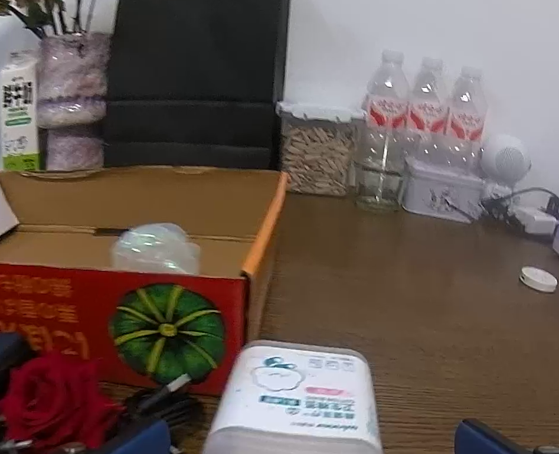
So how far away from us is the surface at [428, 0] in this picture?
around 61.0 centimetres
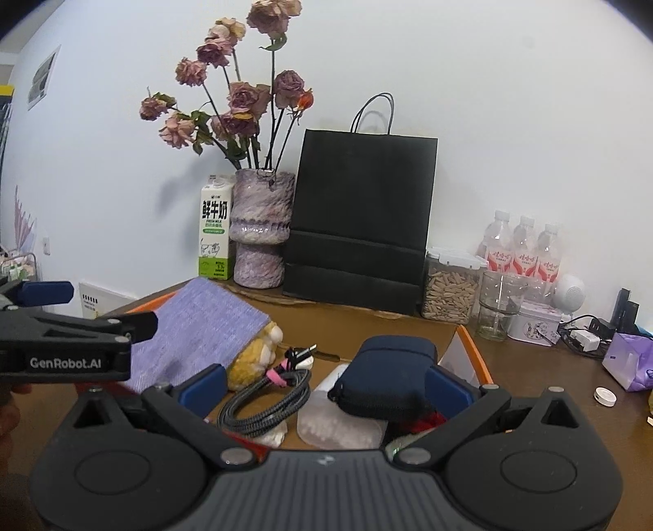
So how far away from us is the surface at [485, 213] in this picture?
around 56.5 centimetres
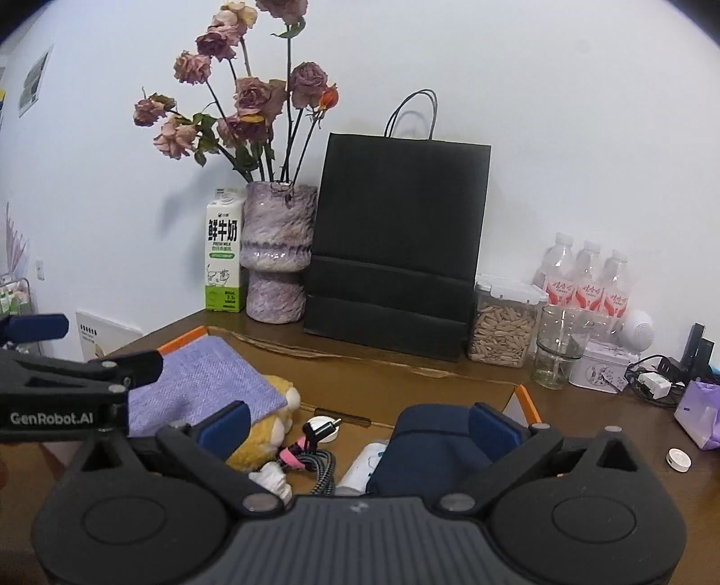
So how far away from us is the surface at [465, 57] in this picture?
around 44.8 centimetres
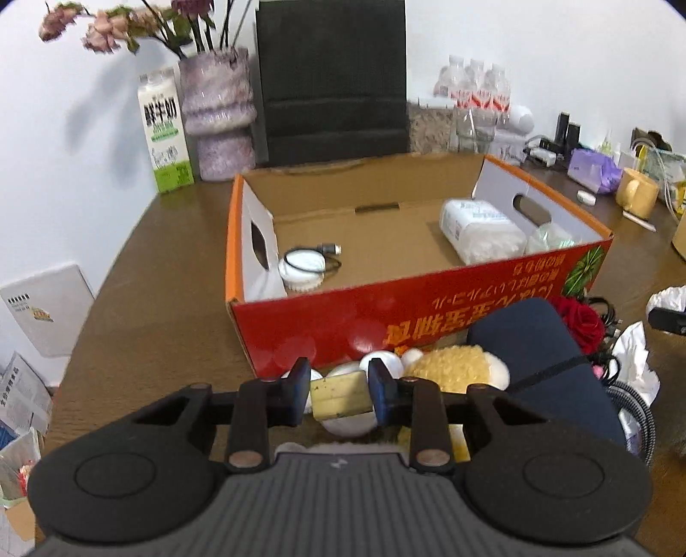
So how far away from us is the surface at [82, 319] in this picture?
around 74.2 centimetres
